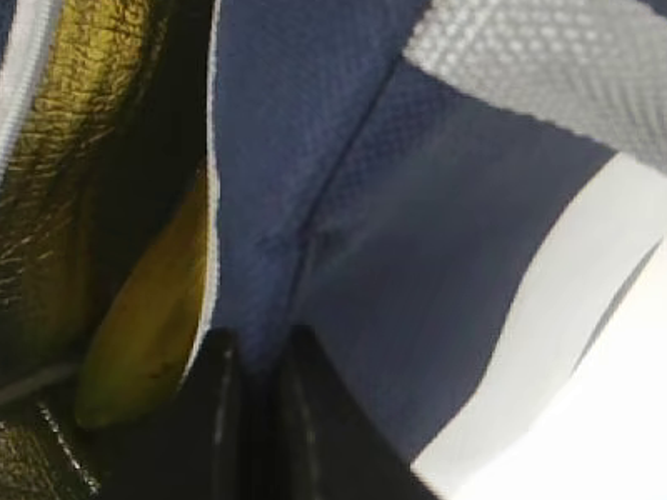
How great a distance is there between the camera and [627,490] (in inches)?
11.84

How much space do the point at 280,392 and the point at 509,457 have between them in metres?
0.232

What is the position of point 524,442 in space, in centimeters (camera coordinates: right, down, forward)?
(6.9, 7.0, 31.1)

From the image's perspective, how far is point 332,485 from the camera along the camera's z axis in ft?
0.262

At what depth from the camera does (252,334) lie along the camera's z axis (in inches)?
4.17

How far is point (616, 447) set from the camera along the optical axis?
30.2 cm

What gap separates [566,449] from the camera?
307mm

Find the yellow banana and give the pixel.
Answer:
(149, 325)

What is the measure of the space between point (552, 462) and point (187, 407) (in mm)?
242

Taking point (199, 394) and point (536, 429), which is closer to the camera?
point (199, 394)

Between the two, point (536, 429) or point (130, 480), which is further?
point (536, 429)

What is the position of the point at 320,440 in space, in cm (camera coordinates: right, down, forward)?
(-0.1, 2.0, 8.8)

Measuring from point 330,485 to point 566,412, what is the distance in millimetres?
244

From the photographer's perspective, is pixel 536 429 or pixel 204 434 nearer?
pixel 204 434

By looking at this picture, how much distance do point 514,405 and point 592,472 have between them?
0.114ft

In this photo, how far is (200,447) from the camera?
8.5 cm

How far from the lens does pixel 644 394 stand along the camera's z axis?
299 millimetres

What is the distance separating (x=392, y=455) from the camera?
0.284ft
